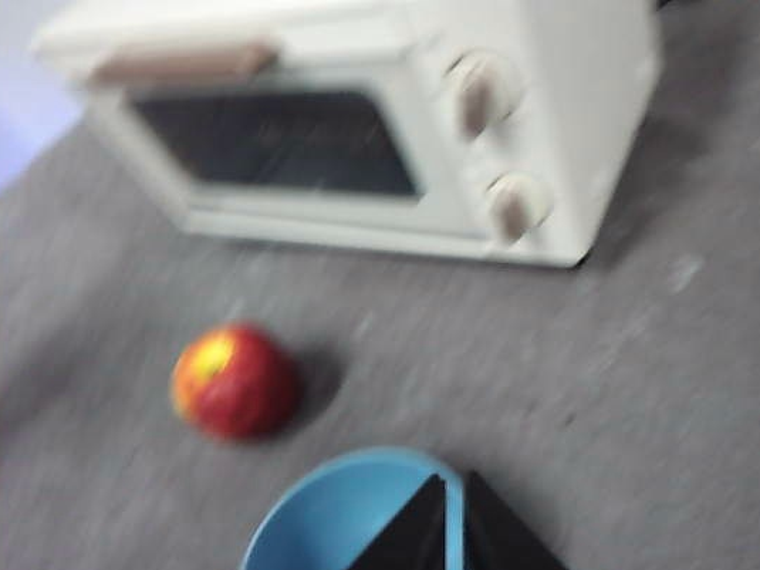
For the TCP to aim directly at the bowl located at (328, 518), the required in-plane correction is 7 centimetres to the left and 14 centimetres down.
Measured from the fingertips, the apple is 28 centimetres away.
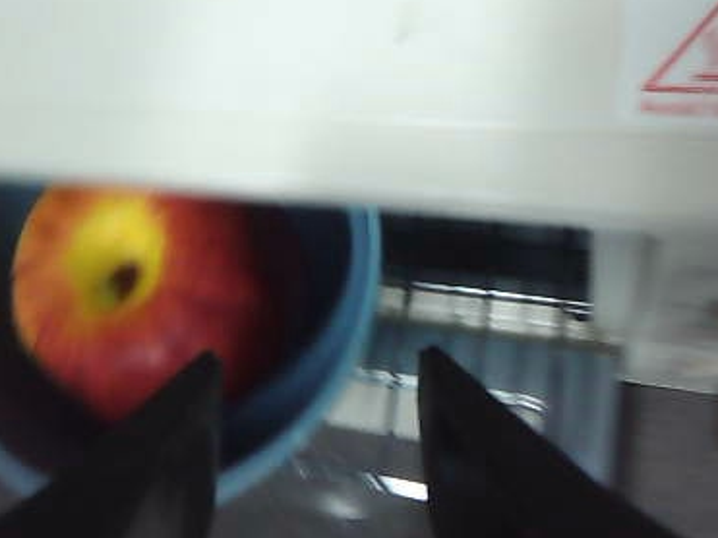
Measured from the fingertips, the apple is 10 centimetres away.
